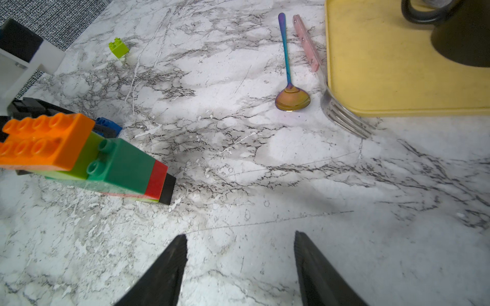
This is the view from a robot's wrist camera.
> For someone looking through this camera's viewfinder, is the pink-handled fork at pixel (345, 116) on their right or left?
right
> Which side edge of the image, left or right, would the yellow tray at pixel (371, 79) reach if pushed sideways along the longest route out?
left
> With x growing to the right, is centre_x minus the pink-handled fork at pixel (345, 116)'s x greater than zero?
no
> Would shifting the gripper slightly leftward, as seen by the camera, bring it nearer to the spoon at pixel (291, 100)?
no
